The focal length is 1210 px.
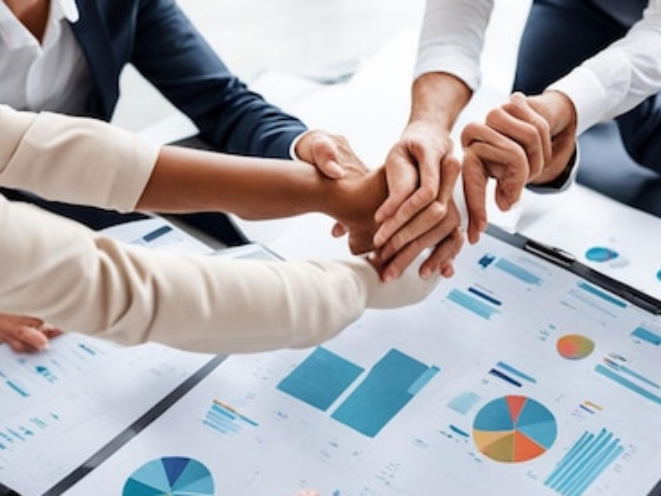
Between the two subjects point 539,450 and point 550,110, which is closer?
point 539,450

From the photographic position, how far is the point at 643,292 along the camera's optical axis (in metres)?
1.58

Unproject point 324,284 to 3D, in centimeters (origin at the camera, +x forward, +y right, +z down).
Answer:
(136, -1, 4)

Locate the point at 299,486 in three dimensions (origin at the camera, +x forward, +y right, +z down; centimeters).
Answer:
(135, -3, 26)

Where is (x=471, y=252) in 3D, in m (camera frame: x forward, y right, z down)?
(1.62, 0.19, 0.01)

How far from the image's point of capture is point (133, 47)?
2.08 m

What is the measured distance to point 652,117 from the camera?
199 cm

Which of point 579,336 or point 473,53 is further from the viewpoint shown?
point 473,53

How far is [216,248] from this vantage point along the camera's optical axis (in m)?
1.78

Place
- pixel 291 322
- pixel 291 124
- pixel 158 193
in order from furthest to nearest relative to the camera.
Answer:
pixel 291 124, pixel 158 193, pixel 291 322

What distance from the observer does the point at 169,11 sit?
6.82ft

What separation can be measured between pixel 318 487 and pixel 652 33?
991 mm

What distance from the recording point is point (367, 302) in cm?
144

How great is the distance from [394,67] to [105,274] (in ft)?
3.88

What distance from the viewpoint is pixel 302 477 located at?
136 cm

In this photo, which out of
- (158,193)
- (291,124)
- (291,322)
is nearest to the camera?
(291,322)

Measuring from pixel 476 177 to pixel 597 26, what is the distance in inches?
34.2

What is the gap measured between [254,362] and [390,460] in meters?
0.23

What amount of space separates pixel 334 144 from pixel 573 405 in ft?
1.79

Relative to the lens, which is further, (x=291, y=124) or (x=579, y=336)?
(x=291, y=124)

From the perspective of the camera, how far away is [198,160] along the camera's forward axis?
5.25 ft

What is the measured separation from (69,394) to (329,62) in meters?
1.93

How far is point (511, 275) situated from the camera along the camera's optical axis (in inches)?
62.4
